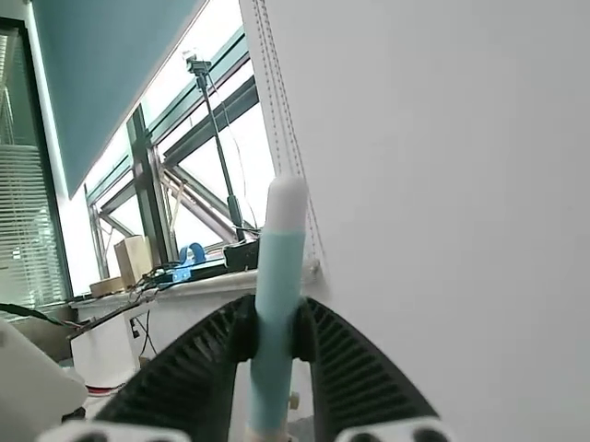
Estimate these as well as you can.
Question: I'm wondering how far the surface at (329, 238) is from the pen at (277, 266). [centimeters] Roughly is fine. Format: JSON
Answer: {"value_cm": 50}

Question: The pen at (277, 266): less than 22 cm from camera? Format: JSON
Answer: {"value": true}

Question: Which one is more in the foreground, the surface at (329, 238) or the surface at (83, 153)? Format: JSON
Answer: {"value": "surface at (329, 238)"}

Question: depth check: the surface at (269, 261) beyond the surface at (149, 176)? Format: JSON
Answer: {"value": false}

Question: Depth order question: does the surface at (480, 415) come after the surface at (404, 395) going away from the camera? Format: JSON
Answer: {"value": true}

